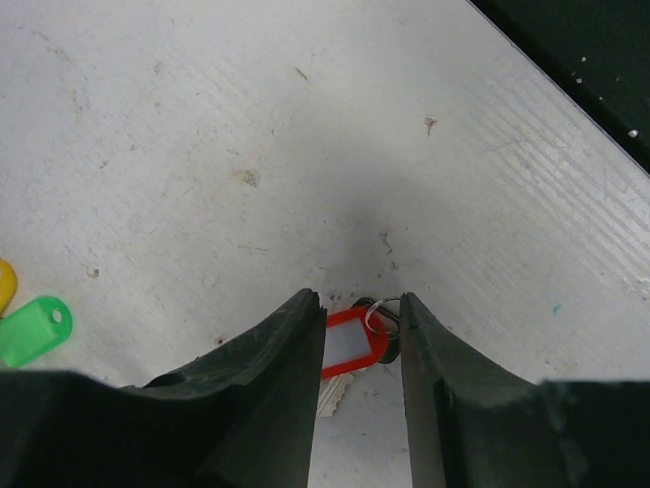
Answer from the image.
- Suppose the image is rotated so its right edge becomes the top edge. Would the red tag seen at x=355, y=346 be above or below the green tag seen at x=33, y=329?
- above
- If the green tag seen at x=33, y=329 and the red tag seen at x=355, y=346 got mixed up and traded places, where would the red tag seen at x=355, y=346 sit relative to the green tag seen at x=33, y=329 afterward, left or right?
- left
